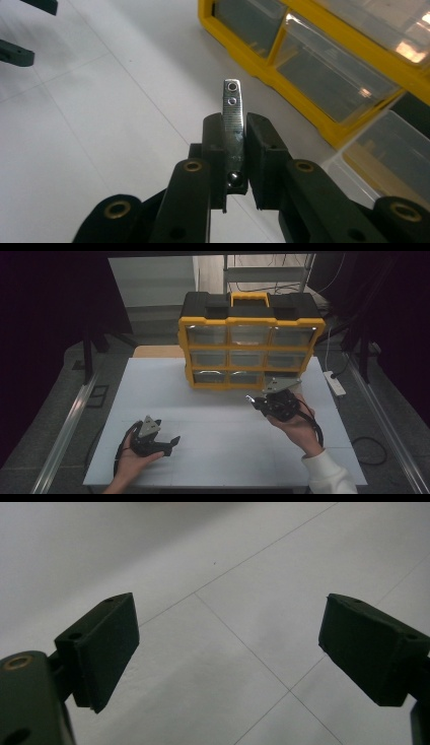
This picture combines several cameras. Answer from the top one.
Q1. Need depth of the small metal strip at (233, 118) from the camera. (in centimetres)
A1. Estimated at 9.4 cm.

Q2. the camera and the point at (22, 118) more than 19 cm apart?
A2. yes

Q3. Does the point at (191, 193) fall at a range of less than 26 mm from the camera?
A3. no

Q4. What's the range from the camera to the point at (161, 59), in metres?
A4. The depth is 0.310 m.

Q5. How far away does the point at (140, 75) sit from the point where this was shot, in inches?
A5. Roughly 11.5 in from the viewpoint.

